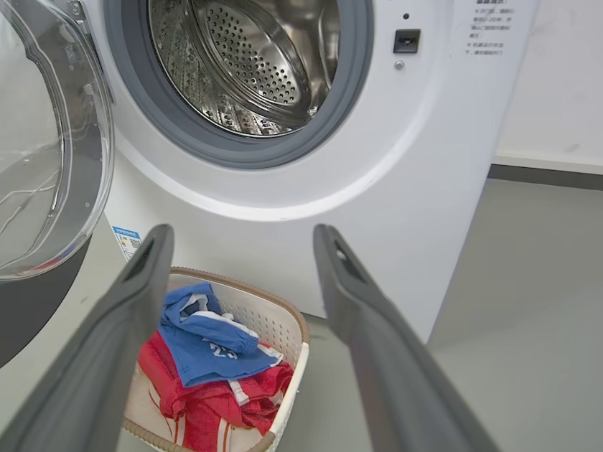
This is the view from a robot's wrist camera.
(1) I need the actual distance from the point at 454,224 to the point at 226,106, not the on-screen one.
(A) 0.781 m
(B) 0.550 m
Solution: B
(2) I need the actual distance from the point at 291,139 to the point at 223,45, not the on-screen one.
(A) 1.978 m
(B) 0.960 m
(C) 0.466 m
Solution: C
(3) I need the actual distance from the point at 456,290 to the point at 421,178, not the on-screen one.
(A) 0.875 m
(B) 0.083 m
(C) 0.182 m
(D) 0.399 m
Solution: D
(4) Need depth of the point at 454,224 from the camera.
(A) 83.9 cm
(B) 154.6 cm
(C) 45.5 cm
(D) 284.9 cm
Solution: C
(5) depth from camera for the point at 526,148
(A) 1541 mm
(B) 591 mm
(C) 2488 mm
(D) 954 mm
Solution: D
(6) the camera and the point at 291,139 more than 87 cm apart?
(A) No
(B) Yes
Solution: A
